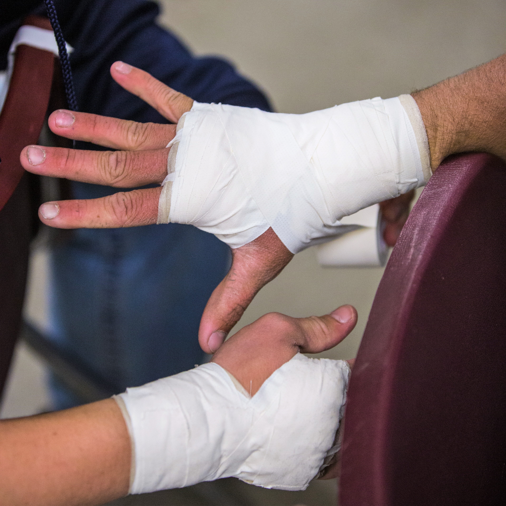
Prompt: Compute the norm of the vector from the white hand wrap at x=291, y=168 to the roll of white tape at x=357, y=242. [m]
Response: ~0.092 m.

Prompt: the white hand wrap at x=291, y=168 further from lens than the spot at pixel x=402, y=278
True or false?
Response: True.

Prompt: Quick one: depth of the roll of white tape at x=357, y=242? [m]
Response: ~0.467 m.

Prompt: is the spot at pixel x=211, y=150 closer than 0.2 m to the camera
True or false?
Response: False.

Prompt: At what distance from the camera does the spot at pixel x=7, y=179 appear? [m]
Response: ~0.383 m.

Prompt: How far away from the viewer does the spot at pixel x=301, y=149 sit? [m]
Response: ~0.404 m.

